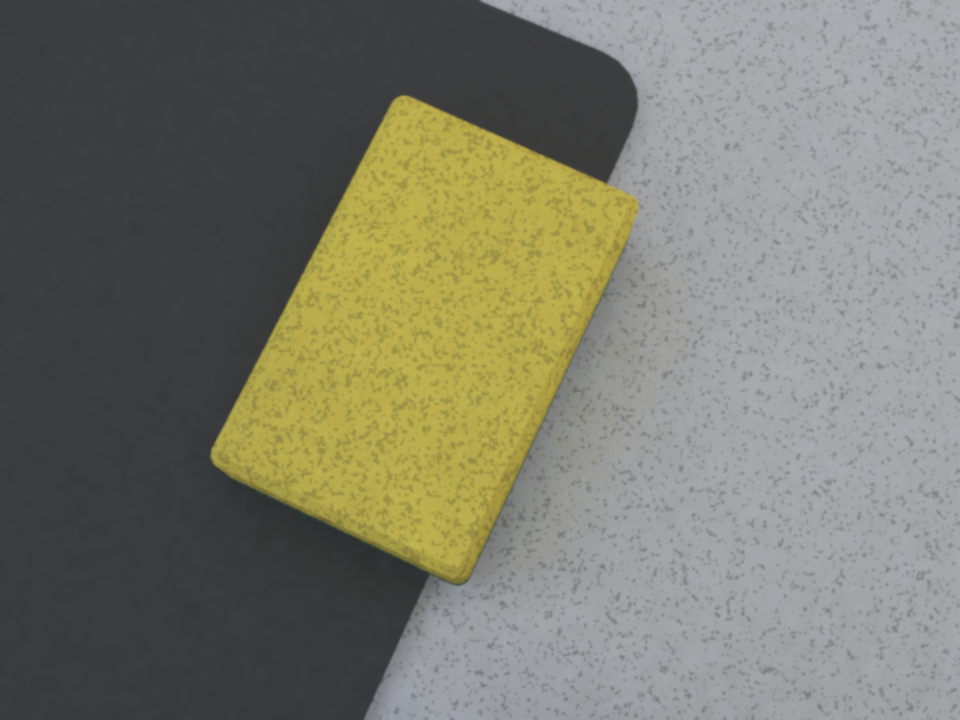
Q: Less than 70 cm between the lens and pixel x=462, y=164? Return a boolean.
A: true
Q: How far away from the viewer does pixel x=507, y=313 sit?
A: 27.9 cm
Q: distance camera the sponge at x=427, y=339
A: 27.8 cm
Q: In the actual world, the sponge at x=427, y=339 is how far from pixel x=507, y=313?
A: 1.7 cm
